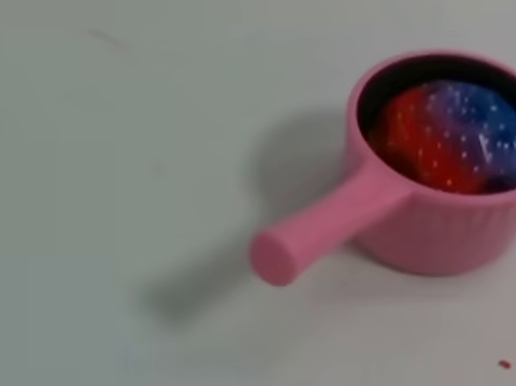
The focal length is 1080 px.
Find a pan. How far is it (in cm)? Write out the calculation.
Position in the image: (436, 233)
Endpoints: (345, 145), (503, 251)
Size in pixels = √((503 - 345)² + (251 - 145)²) = 190 px
True size ≈ 8.1 cm
Distance = focal length × true size / size in pixels = 1080 × 8.1 / 190 = 46.0 cm
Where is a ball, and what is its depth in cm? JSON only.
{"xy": [459, 136], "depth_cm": 44.3}
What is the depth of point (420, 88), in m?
0.46
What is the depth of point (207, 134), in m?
0.52
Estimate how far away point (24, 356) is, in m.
0.43
